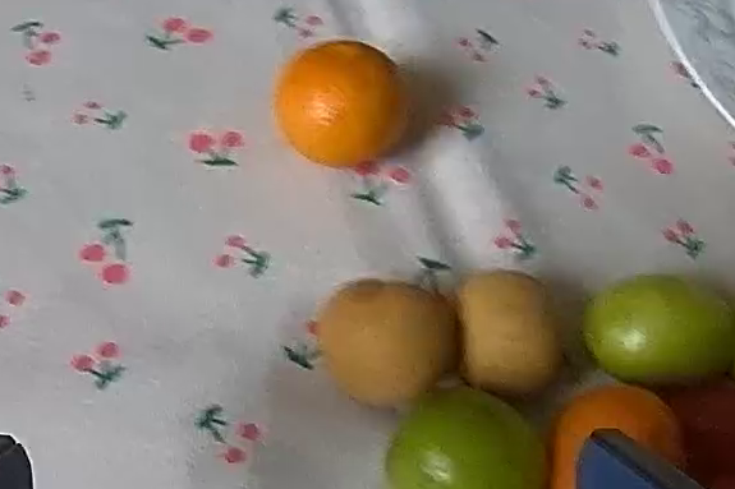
Would the green lime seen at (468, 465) have to move rightward in the image to sit directly above or below the orange seen at (340, 109)?
=> No
To set a block down between the green lime and the orange seen at (340, 109) in the image, which side of the orange seen at (340, 109) should it go on, right or left?
=> Right
